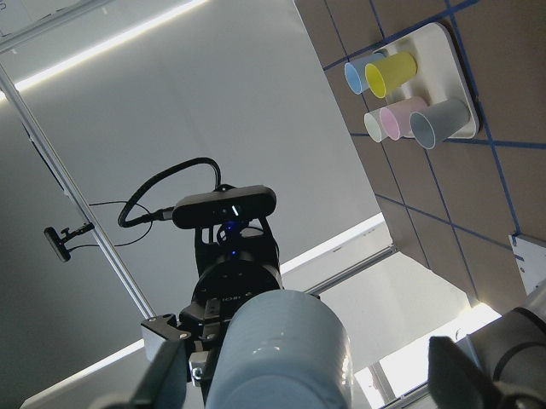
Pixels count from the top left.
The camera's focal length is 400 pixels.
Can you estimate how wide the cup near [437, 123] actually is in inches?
2.5 inches
